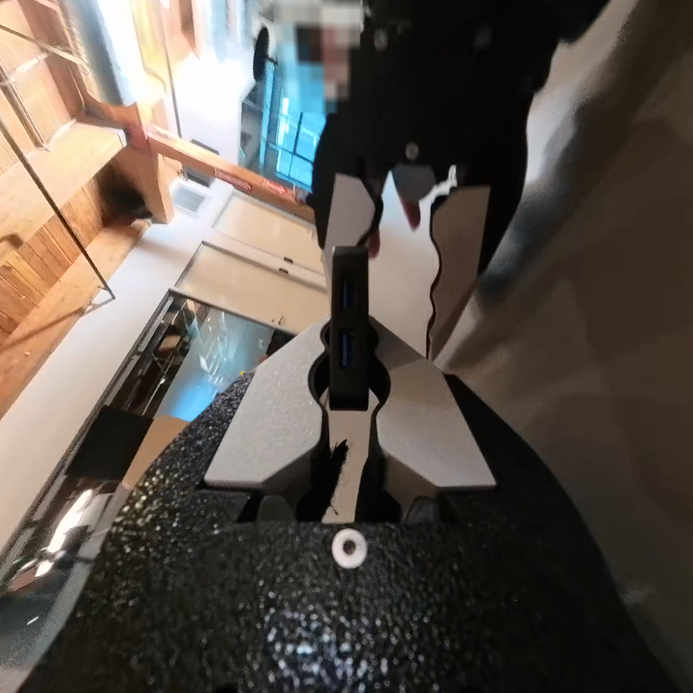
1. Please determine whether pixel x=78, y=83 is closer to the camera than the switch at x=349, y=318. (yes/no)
No.
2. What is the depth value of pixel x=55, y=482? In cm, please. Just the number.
289.6
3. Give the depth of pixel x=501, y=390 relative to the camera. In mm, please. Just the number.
138
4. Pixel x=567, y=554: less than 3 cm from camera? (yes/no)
No.
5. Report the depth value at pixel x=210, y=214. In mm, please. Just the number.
4615
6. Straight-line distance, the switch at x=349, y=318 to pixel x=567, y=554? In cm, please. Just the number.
7.7
